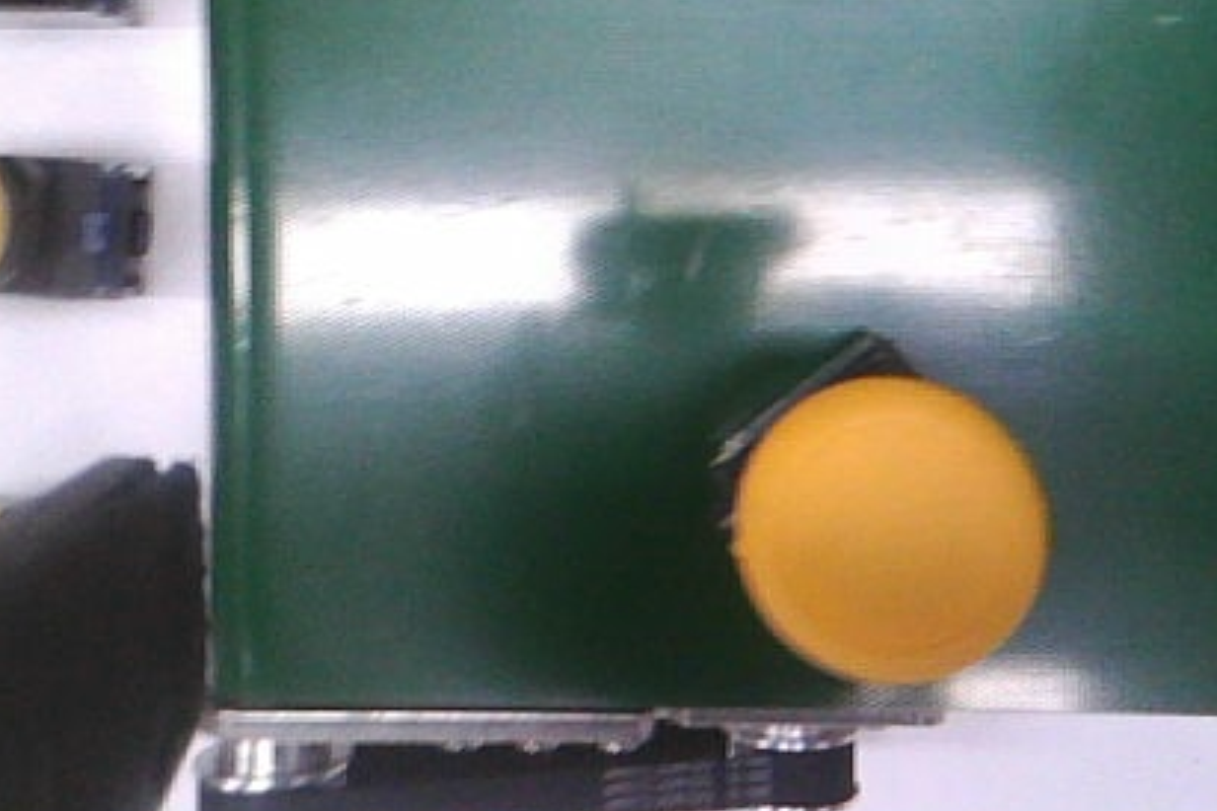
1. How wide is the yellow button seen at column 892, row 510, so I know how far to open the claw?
0.036 metres
